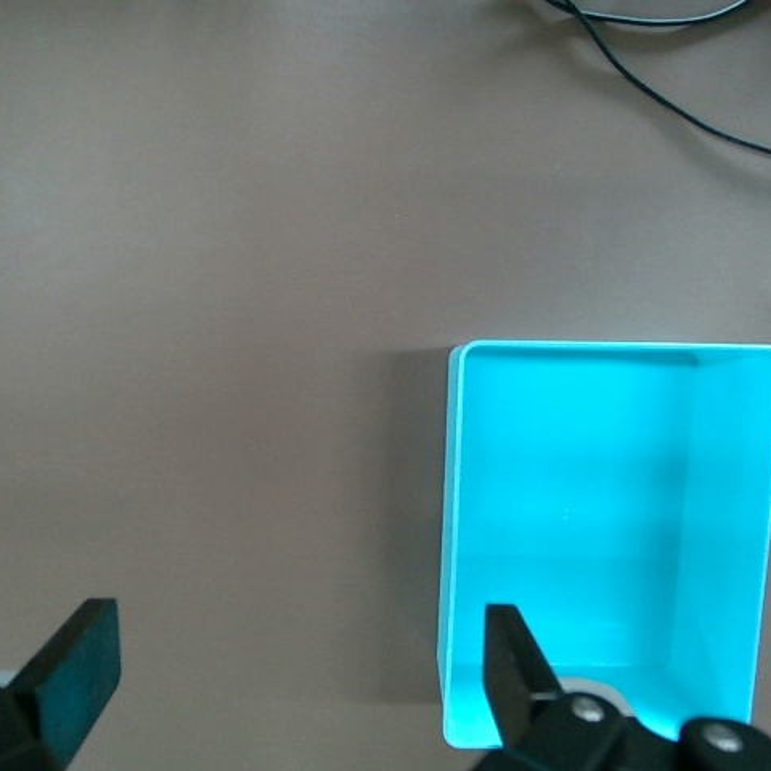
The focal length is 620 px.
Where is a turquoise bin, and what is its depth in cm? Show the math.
Pixel: (609, 489)
Edge pixels: (607, 683), (619, 343)
Size in pixels = √((619 - 607)² + (683 - 343)²) = 340 px
True size ≈ 31.2 cm
Distance from the camera = focal length × true size / size in pixels = 620 × 31.2 / 340 = 56.9 cm
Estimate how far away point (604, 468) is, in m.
0.56
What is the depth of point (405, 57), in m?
0.52
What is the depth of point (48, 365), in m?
0.55
